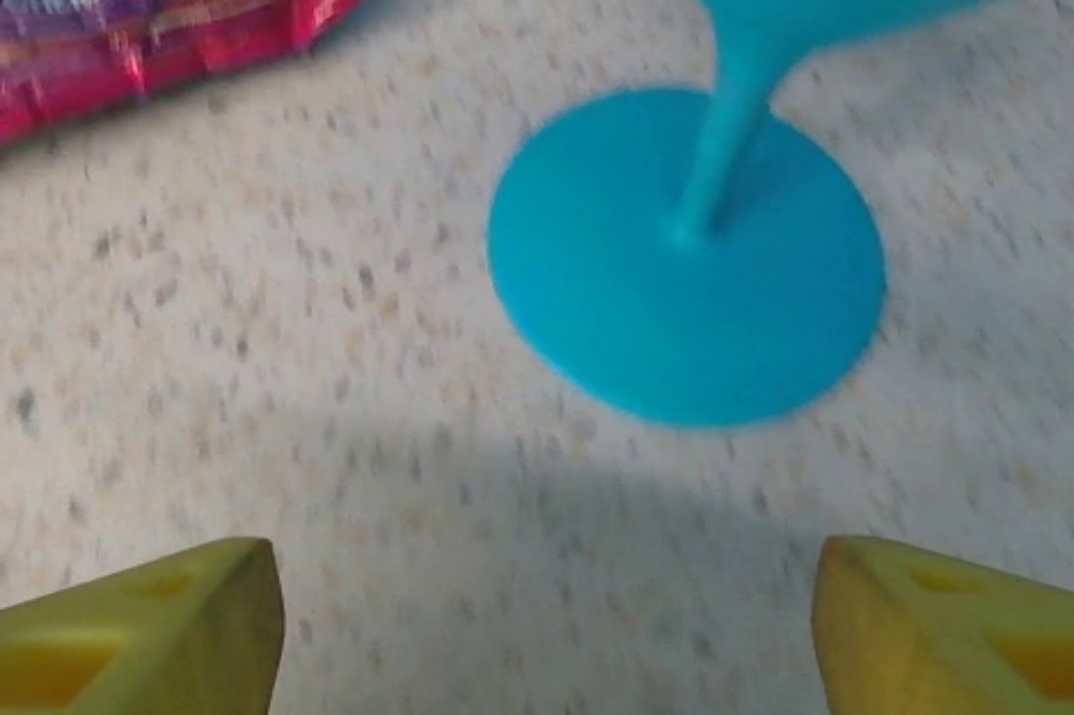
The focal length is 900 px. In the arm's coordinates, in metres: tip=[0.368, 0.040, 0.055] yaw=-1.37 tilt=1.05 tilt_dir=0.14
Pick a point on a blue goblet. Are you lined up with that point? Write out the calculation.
Blue goblet: at (685, 253)
Going straight down, the gripper lands at: (521, 658)
Gap right in the picture ~ 0.030 m
Gap up in the picture ~ 0.067 m
Picture right, in the arm's axes = (cos(yaw), sin(yaw)) = (cos(-1.37), sin(-1.37)) = (0.199, -0.980)
Picture up, in the arm's axes = (-sin(yaw), cos(yaw)) = (0.980, 0.199)
Move = gap right * picture right + gap up * picture up = 0.030 * (0.199, -0.980) + 0.067 * (0.980, 0.199) = (0.072, -0.016) m
New position = tip + move = (0.368, 0.040) + (0.072, -0.016) = (0.440, 0.024) m
Length of the move = sqrt(0.072**2 + (-0.016)**2) = 0.074 m
Lined up (within 0.02 m)? 0.074 >= 0.02, so no
